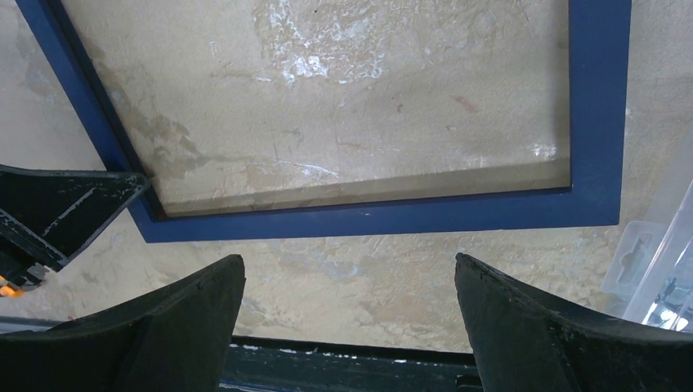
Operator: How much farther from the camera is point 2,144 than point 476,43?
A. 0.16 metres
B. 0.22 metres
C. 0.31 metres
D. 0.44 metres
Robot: A
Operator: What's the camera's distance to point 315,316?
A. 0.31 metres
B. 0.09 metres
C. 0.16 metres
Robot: A
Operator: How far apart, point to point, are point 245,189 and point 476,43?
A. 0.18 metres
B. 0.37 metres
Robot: A
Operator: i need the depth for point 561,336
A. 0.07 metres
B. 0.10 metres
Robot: A
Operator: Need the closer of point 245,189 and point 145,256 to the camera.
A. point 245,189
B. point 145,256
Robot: A
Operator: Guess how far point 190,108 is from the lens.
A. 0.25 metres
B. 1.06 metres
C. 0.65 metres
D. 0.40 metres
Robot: A
